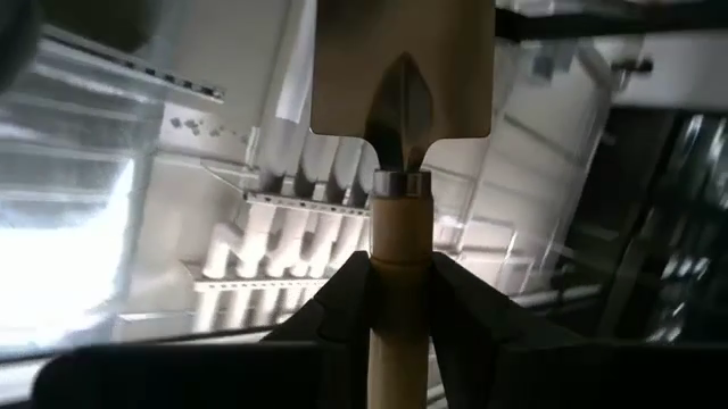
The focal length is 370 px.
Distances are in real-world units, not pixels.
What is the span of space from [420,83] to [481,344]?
0.209 ft

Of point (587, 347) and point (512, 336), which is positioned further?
point (512, 336)

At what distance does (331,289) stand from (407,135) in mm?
45

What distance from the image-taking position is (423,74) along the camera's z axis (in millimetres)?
94

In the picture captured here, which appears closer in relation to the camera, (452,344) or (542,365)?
(542,365)

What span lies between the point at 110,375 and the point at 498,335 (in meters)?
0.052

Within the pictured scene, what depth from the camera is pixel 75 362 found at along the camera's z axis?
35 mm

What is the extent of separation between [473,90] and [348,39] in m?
0.035

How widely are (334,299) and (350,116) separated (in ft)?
0.156

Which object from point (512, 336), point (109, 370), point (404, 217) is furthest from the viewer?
point (404, 217)

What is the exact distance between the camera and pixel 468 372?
0.069 meters

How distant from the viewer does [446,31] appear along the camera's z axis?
0.308ft

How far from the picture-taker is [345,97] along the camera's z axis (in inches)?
3.73

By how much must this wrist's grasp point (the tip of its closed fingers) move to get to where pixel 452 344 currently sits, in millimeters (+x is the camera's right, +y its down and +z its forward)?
(8, 9, -33)

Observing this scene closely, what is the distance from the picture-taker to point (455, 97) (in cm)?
9.5

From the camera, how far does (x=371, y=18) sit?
9.4 cm

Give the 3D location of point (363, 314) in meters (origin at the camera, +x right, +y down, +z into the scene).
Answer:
(-0.001, 0.021, 0.072)

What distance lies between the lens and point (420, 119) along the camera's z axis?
0.096 meters

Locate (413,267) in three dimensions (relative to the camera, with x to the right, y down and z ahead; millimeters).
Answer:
(12, 15, 92)

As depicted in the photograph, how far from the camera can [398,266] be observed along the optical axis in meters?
0.091

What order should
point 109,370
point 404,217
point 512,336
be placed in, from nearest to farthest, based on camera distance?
point 109,370 → point 512,336 → point 404,217

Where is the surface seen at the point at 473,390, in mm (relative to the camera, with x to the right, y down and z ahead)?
(20, 33, 67)

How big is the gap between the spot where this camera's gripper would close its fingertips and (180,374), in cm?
8.0

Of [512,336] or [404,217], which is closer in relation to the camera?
[512,336]
